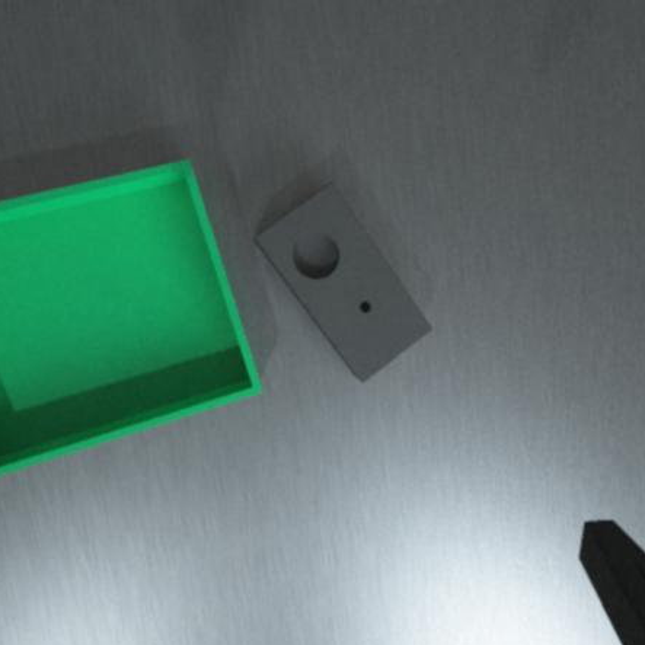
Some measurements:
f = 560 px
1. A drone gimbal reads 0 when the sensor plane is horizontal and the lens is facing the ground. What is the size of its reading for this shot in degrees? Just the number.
10
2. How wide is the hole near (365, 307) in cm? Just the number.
0.4
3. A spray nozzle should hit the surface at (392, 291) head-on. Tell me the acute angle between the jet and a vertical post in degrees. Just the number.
0
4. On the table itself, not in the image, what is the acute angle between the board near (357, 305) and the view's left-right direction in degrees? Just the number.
54
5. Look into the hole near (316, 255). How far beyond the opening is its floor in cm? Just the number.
0.5
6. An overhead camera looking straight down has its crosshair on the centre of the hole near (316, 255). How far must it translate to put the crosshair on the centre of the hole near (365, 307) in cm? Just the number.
2.6
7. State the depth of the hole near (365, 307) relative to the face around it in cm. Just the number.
0.5
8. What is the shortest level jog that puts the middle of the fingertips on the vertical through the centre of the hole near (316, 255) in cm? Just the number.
6.1
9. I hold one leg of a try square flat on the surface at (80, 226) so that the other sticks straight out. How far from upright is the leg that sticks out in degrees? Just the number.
0
